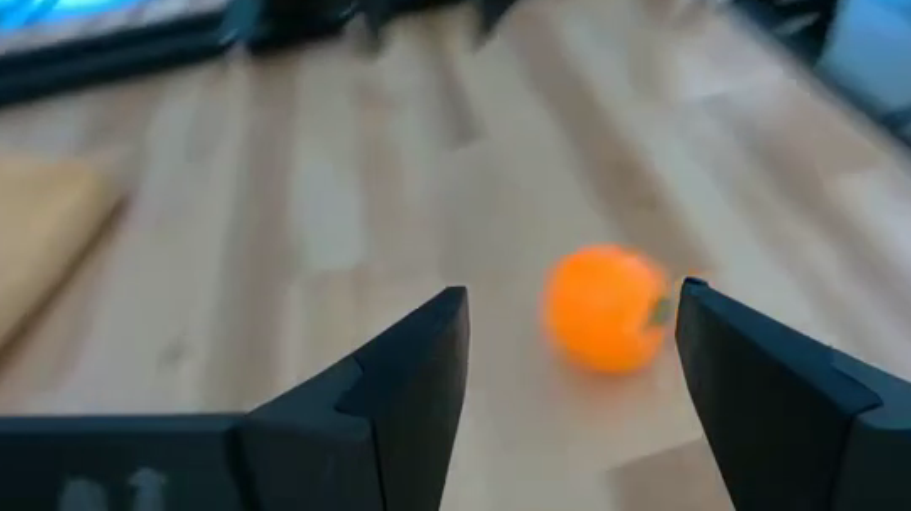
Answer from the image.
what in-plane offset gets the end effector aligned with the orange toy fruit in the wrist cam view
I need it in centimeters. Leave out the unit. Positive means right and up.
2.6, -5.9
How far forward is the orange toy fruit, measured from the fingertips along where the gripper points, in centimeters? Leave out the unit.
10.1
